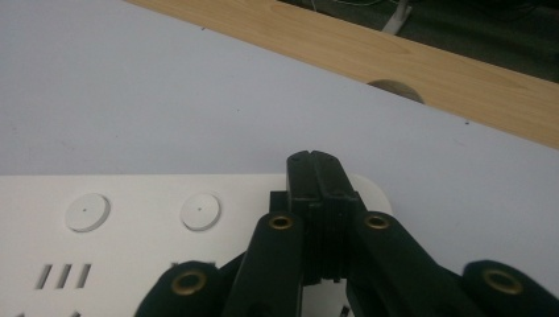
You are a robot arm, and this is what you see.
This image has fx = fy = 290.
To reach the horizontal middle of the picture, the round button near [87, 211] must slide right.
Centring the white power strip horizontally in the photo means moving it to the right.
